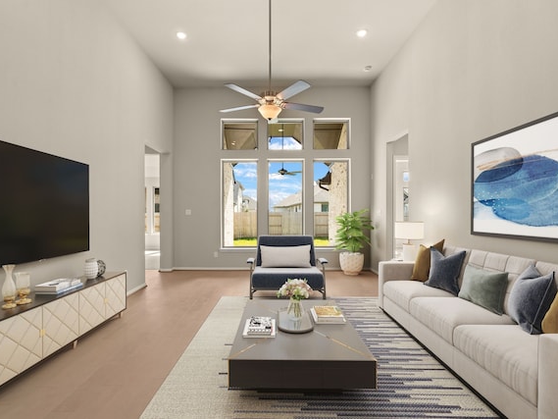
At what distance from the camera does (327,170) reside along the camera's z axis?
7.61 m

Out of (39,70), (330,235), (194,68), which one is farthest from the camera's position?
(330,235)

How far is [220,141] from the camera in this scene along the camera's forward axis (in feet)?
24.0

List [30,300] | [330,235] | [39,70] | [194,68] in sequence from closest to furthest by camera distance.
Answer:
[30,300], [39,70], [194,68], [330,235]

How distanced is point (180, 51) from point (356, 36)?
2.93m

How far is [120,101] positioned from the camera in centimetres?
474

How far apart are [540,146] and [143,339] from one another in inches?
157

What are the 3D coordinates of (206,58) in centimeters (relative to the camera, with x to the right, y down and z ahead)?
(-131, -271, 594)

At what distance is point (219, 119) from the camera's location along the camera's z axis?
730 cm

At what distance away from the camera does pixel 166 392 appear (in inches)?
91.3

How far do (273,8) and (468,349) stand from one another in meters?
4.54

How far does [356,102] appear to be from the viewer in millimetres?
7355

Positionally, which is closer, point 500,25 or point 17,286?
point 17,286

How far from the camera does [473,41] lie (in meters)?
3.66

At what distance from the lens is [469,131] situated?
376cm

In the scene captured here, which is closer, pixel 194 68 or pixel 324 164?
pixel 194 68

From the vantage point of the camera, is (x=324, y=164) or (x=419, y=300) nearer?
(x=419, y=300)

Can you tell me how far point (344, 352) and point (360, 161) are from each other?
5693mm

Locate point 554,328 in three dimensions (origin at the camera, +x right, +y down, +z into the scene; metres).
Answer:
(1.63, 0.70, 2.01)

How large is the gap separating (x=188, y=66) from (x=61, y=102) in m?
3.27

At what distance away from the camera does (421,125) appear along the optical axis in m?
4.94

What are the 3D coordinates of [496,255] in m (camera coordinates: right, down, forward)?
(1.97, 0.42, 3.07)

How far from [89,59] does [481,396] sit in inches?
198
